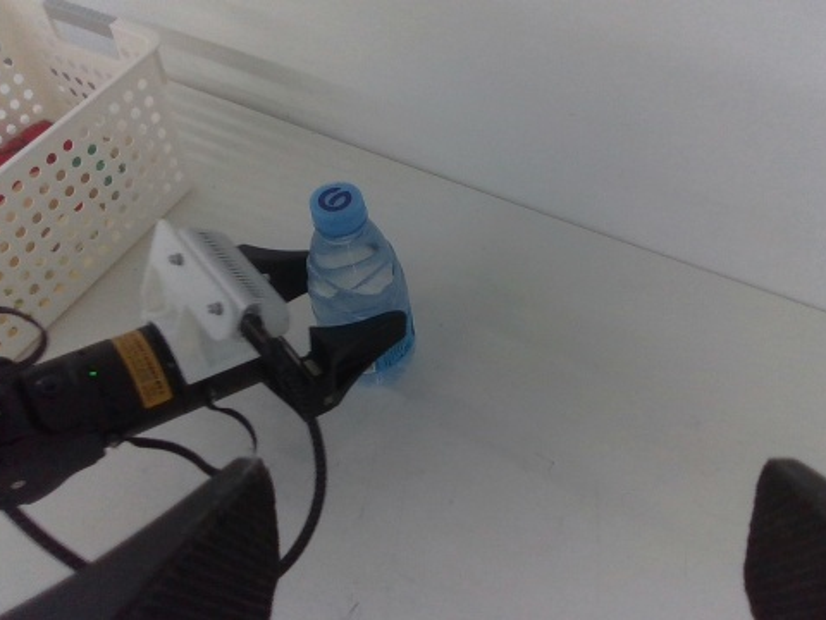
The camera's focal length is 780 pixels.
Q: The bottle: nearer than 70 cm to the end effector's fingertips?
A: yes
